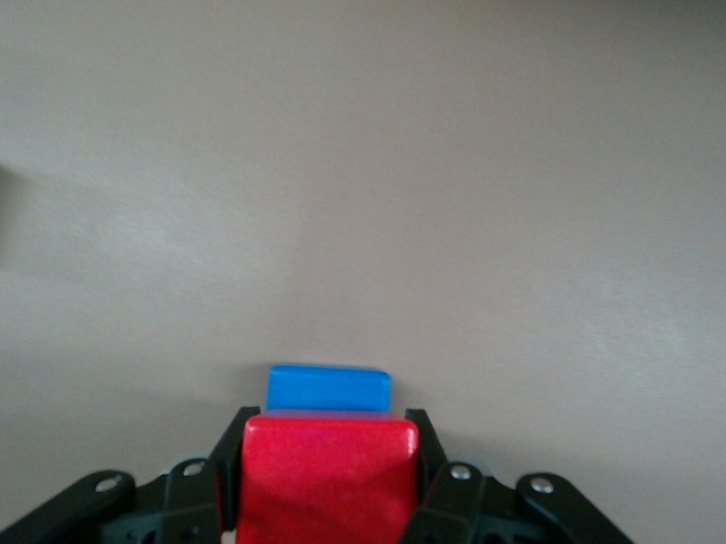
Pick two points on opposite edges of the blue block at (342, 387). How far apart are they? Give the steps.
Actual size ≈ 5.0 cm
Endpoints: (268, 386), (390, 388)
Size in the image = √((390 − 268)² + (388 − 386)²) = 122 px
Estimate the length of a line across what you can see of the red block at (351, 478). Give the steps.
Actual size ≈ 5.0 cm
Endpoints: (242, 476), (416, 480)
Size in the image = √((416 − 242)² + (480 − 476)²) = 174 px
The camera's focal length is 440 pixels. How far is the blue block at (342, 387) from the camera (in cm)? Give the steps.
Distance = focal length × actual size / size in the image = 440 × 5.0 / 122 = 18.0 cm
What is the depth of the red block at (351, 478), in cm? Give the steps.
Distance = focal length × actual size / size in the image = 440 × 5.0 / 174 = 12.6 cm
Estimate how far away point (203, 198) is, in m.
0.234
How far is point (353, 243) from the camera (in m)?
0.236
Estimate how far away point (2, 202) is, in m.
0.227
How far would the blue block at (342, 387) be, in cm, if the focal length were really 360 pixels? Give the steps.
Distance = focal length × actual size / size in the image = 360 × 5.0 / 122 = 14.8 cm
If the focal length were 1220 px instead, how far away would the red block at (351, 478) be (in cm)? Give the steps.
Distance = focal length × actual size / size in the image = 1220 × 5.0 / 174 = 35.1 cm
